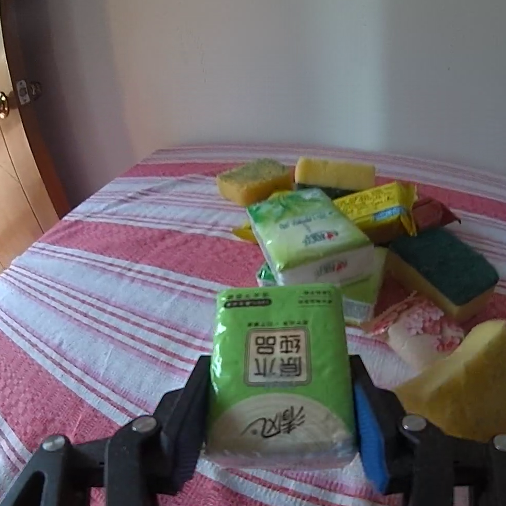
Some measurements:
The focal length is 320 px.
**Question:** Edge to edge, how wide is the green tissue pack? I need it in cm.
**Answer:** About 4.6 centimeters.

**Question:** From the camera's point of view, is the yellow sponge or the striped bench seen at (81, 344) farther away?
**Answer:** The striped bench is the more distant one.

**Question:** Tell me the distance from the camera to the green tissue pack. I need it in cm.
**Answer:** The depth is 10.0 centimeters.

